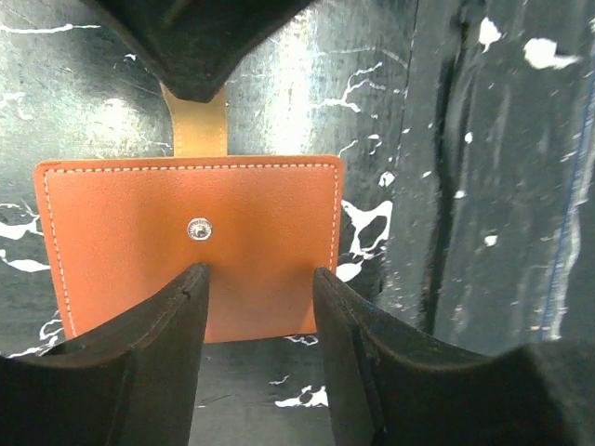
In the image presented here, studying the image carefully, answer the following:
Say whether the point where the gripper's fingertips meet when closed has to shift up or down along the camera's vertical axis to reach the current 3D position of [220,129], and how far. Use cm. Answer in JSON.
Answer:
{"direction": "up", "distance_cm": 5.8}

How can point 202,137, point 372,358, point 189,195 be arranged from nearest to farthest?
point 372,358
point 189,195
point 202,137

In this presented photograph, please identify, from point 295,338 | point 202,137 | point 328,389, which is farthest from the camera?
point 295,338

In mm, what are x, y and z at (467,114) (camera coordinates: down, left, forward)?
(-51, -79, 195)

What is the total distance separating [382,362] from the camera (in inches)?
2.57

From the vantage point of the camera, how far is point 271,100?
168 millimetres

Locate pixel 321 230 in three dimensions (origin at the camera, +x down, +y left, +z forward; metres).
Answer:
(0.003, -0.009, 0.155)

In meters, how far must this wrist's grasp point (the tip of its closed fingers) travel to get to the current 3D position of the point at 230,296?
0.016

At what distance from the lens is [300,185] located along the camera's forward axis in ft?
0.480

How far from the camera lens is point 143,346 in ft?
0.241

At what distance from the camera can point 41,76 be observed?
145mm

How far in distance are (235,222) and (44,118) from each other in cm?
8.6

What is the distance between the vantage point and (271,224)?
0.488ft

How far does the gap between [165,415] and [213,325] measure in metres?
0.073

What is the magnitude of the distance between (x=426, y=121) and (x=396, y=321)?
0.409ft

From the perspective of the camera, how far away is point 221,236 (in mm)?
145

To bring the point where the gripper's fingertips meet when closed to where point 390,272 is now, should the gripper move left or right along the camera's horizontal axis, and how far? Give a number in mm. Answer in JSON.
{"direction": "right", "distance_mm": 61}

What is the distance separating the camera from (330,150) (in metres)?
0.178

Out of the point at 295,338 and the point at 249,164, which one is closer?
the point at 249,164

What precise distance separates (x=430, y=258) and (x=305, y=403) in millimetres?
95

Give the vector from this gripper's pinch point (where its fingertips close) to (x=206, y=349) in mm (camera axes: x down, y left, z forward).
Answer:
(38, 26, 29)

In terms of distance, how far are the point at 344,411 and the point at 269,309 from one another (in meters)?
0.074

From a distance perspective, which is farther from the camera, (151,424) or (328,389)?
(328,389)

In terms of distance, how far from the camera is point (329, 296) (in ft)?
0.367

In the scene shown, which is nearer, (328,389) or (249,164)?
(328,389)

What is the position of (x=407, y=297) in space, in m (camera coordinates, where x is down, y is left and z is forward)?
(0.039, -0.056, 0.211)

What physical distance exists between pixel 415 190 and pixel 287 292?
0.083m
